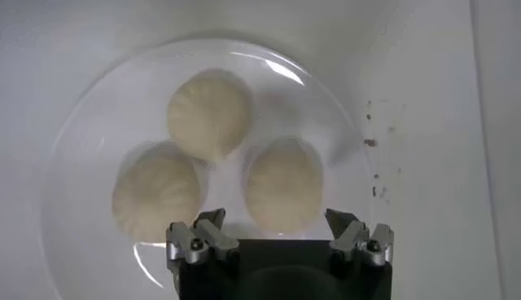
(1) Need depth of the baozi at 283,183 from the camera. [cm]
Solution: 26.0
(2) Planning a pinch grasp on the baozi at 283,183: how wide is it? [cm]
Solution: 7.8
